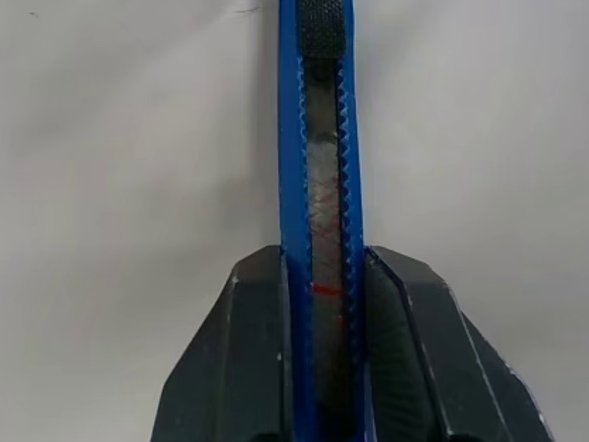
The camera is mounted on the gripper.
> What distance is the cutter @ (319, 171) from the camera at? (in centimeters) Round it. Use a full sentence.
The range from the camera to the cutter @ (319, 171) is 10 centimeters.
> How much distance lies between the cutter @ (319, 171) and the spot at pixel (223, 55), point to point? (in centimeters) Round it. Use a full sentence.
Taking depth into account, the cutter @ (319, 171) and the spot at pixel (223, 55) are 3 centimeters apart.
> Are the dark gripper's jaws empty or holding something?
Holding something
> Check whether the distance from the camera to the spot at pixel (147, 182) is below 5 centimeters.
No
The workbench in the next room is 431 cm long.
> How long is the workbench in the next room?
431 cm
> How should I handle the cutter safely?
Hold it by its casing and keep your fingers away from the blade end.
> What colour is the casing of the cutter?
Blue
